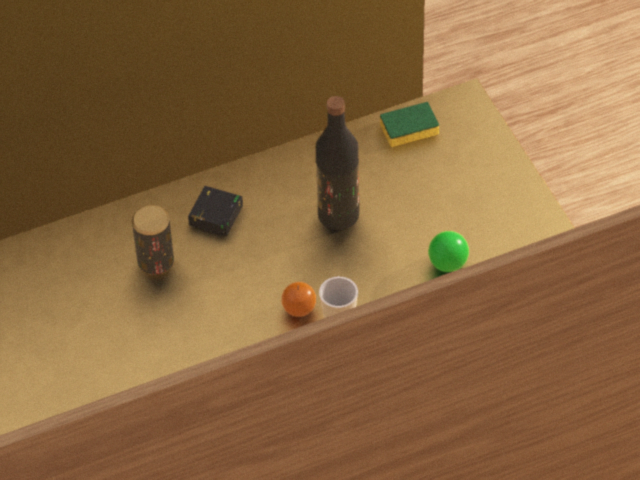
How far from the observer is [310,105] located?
4575 mm

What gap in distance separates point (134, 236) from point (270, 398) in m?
0.69

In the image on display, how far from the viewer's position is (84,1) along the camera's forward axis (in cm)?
409.8

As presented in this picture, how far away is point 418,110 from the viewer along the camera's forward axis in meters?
4.22

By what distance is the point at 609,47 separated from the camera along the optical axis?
17.404 ft

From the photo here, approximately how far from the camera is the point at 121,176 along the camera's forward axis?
4.50 m

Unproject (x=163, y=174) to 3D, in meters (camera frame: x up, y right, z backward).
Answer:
(0.132, -0.315, -4.545)

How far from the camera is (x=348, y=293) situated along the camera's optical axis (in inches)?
153.37

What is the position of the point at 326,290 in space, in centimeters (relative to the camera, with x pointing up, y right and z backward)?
(-8.7, 1.1, -388.5)

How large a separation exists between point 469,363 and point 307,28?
1094 mm

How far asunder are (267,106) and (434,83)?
0.82 meters

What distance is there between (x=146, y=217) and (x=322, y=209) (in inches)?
12.81

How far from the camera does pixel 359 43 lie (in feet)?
14.75

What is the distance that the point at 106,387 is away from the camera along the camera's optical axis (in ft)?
12.71

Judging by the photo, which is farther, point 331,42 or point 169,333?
point 331,42

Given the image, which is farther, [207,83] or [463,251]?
[207,83]

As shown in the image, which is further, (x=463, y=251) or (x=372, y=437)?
(x=463, y=251)
